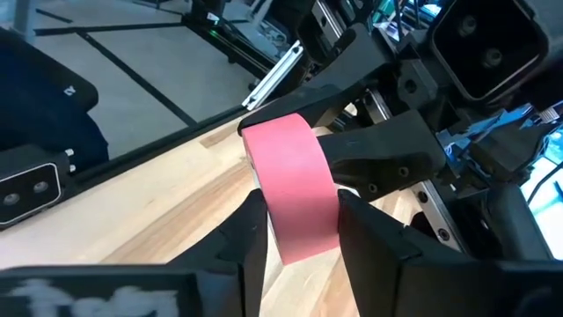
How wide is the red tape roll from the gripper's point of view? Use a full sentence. The true width of the red tape roll is 2.4 cm.
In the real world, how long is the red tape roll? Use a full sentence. At its longest, the red tape roll measures roughly 5.4 cm.
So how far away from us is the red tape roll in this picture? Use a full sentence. The camera sees the red tape roll at a depth of 10.4 cm.
